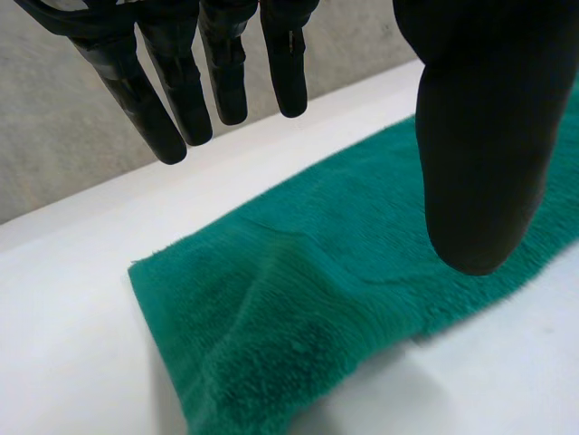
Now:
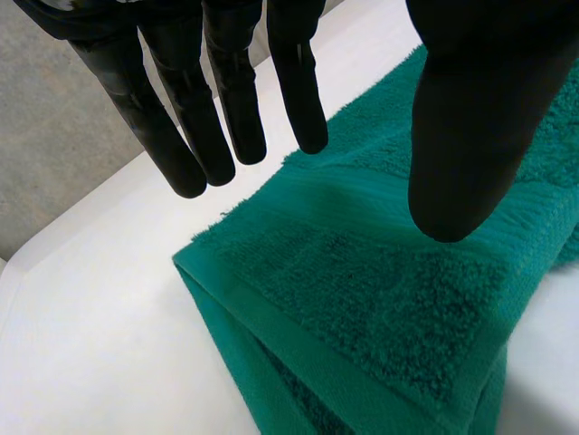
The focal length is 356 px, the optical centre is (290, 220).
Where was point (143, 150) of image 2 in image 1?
[154, 161]
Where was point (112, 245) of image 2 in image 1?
[104, 246]
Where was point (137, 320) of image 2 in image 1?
[120, 332]
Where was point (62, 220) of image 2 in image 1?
[53, 209]
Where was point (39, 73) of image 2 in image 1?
[77, 65]
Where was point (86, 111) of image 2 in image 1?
[110, 111]
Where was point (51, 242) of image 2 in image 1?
[35, 228]
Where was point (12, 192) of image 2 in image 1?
[10, 169]
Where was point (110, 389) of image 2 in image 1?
[74, 402]
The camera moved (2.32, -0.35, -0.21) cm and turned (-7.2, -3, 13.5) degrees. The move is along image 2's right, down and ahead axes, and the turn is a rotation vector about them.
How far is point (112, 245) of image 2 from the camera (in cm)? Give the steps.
Match in image 1: (104, 246)
Lens distortion: small
With the camera's turn undone = (104, 246) rotated by (7.2, 3, -13.5) degrees = (134, 241)
Shift in x = 134 - 112 = 22 px
Pixels from centre = 134 - 290 = -156 px
Depth = (focal length * move right - pixels from centre * move ahead) / shift = (356 * 2.32 - (-156) * (-0.21)) / 22 = (825.92 - 32.76) / 22 = 793.16 / 22 = 36.1 cm
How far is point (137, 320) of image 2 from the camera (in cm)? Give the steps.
Match in image 1: (120, 332)
Lens distortion: small
With the camera's turn undone = (120, 332) rotated by (7.2, 3, -13.5) degrees = (172, 315)
Shift in x = 172 - 137 = 35 px
Pixels from centre = 172 - 290 = -118 px
Depth = (focal length * move right - pixels from centre * move ahead) / shift = (356 * 2.32 - (-118) * (-0.21)) / 35 = (825.92 - 24.78) / 35 = 801.14 / 35 = 22.9 cm
